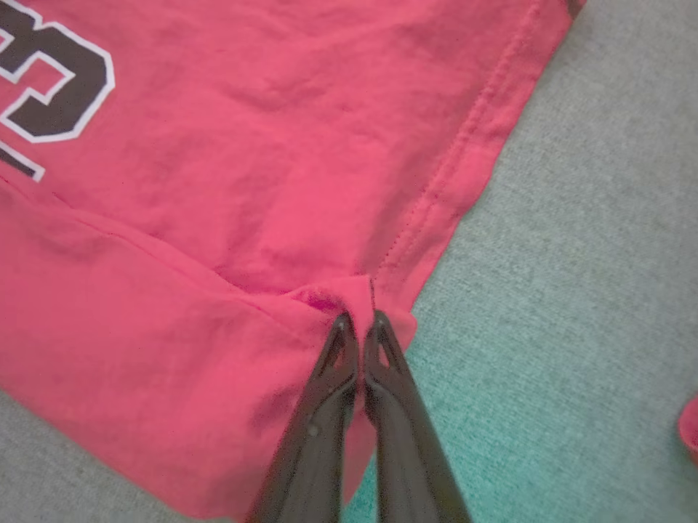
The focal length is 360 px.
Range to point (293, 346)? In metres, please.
0.102m

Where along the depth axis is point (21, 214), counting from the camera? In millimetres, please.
117mm

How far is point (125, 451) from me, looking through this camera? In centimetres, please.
10.0cm

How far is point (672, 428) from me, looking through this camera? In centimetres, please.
10.8cm

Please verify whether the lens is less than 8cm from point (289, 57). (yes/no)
no

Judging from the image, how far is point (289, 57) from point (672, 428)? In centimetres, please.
17.9cm

